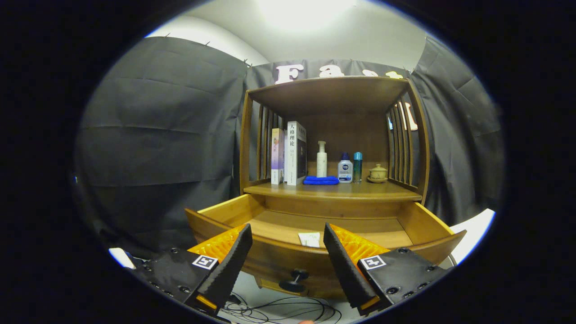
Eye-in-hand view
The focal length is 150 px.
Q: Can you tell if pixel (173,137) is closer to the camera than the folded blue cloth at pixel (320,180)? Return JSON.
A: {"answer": false}
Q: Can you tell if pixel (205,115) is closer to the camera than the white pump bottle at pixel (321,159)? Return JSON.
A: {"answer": false}
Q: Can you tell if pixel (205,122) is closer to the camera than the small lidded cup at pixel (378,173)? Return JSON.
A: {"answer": false}
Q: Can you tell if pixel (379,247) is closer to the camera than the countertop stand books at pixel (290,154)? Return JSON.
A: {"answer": true}
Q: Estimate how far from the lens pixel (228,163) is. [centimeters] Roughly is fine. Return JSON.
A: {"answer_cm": 93}
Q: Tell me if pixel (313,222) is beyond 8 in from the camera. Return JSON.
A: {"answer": true}
